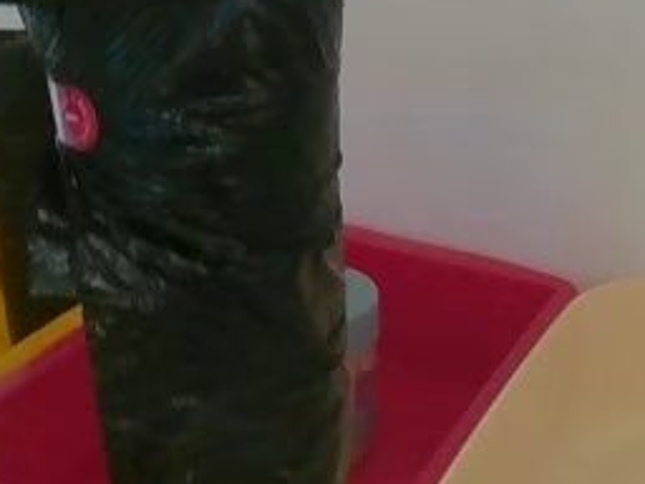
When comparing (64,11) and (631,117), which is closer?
(64,11)

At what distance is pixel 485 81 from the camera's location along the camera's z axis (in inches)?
18.39

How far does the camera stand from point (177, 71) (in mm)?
146

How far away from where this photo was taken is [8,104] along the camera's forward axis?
1.529 feet

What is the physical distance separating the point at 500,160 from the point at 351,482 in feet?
0.552

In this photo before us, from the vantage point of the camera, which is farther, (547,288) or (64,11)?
(547,288)

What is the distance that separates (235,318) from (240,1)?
0.050 metres

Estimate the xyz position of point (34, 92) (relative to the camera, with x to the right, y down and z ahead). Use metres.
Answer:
(-0.131, -0.067, 0.466)

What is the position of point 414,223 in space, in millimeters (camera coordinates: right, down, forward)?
(48, -9, 514)

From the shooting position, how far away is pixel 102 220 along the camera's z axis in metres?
0.156

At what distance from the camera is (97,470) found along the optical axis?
0.437m

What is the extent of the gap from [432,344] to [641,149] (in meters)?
0.139

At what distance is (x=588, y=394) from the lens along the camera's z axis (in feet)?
1.486

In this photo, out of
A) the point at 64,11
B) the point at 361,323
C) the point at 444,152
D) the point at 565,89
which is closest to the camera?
the point at 64,11

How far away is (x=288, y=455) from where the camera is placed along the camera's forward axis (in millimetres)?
175

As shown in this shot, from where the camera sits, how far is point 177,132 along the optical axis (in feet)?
0.488

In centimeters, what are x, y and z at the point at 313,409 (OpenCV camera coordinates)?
(-0.1, 3.0, 17.6)

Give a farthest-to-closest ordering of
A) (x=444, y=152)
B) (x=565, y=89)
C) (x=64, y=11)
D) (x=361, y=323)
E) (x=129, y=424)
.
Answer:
1. (x=444, y=152)
2. (x=565, y=89)
3. (x=361, y=323)
4. (x=129, y=424)
5. (x=64, y=11)

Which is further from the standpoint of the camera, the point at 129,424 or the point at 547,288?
the point at 547,288

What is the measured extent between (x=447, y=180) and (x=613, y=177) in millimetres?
83

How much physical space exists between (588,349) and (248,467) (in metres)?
0.302

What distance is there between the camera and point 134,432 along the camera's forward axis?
0.166 meters

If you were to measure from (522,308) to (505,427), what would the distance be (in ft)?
0.349
